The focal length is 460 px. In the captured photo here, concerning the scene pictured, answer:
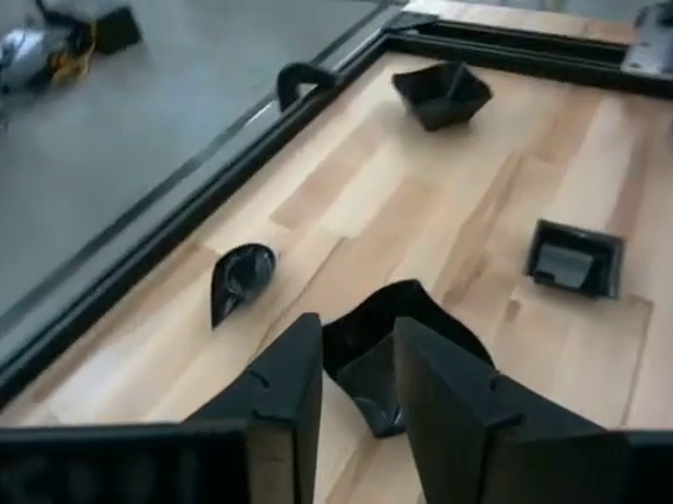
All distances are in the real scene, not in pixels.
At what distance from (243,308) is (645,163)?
38.3cm

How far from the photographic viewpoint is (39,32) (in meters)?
2.647

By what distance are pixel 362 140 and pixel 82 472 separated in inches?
18.56

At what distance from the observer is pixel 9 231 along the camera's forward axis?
176.7cm

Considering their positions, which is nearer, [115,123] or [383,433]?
[383,433]

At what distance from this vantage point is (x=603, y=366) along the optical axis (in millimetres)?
297

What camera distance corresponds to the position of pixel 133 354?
33.3 cm

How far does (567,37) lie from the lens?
566 millimetres

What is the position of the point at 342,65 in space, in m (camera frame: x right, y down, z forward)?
(0.007, -0.234, 0.570)

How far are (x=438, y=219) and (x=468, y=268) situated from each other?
5.8 cm

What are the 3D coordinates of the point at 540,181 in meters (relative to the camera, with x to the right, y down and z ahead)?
(0.185, -0.064, 0.419)

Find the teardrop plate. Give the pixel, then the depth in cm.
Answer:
(240,276), 36.3 cm

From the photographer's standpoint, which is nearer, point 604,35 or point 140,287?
point 140,287

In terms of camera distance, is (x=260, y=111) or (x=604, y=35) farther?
(x=260, y=111)

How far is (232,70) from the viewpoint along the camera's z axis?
2.490 metres

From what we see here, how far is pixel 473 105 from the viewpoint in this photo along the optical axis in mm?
473

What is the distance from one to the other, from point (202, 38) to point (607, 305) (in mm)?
3001

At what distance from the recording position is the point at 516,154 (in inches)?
17.58
